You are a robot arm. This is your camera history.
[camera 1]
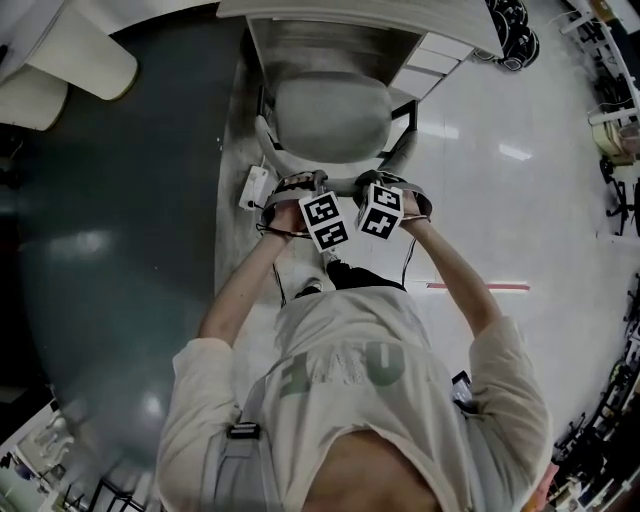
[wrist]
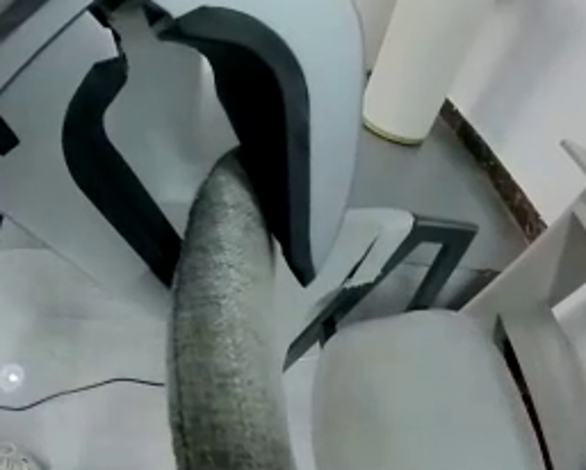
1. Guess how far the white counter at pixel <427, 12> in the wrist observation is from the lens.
1.002 metres
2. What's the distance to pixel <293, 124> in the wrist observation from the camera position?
0.087 metres
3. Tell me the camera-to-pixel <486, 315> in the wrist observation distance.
0.854 metres
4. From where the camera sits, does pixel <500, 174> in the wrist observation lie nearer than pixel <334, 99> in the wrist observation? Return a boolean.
false
